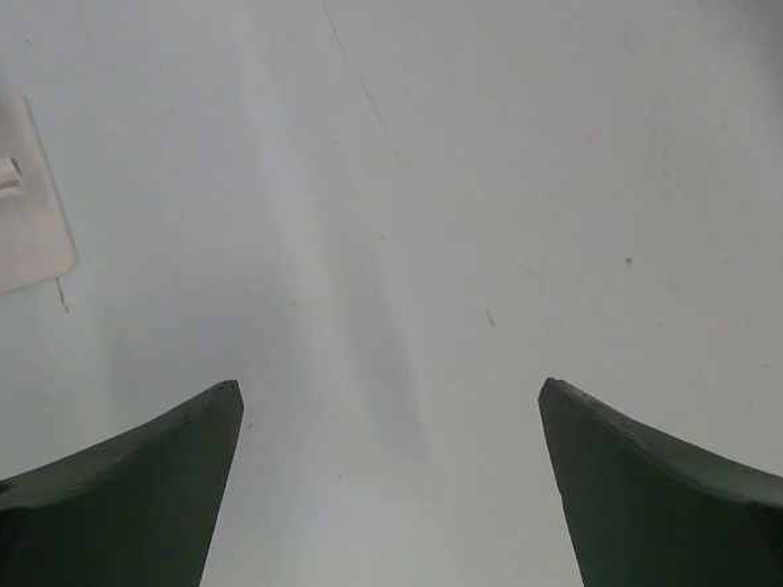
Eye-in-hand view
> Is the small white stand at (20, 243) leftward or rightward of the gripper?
Left, judging by the image.
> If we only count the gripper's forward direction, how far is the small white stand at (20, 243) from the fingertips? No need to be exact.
13 cm along the approach axis.
